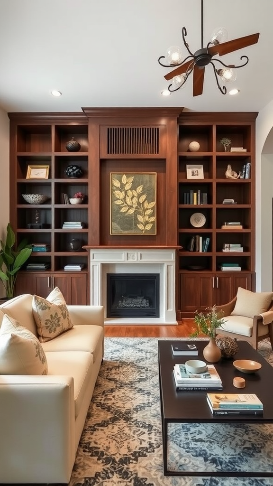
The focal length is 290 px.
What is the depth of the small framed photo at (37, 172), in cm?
479.7
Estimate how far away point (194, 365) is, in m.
1.94
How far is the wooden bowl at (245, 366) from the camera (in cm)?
203.9
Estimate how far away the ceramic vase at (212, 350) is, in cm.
214.8
